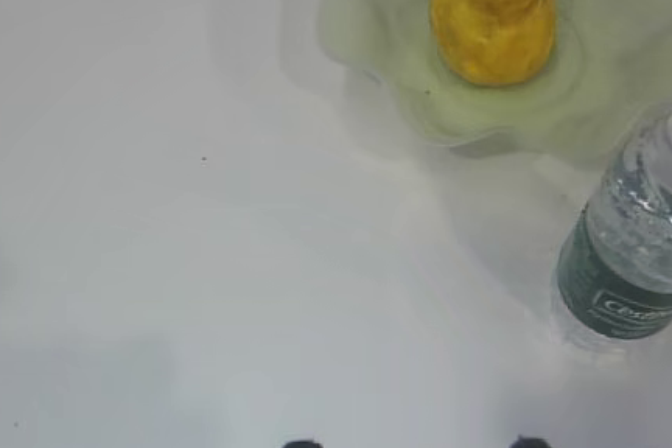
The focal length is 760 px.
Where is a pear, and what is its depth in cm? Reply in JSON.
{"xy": [493, 16], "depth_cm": 38.7}
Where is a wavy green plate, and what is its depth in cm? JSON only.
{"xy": [371, 39], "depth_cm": 41.4}
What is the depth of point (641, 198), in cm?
27.3
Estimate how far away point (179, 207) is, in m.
0.403
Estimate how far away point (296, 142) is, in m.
0.422
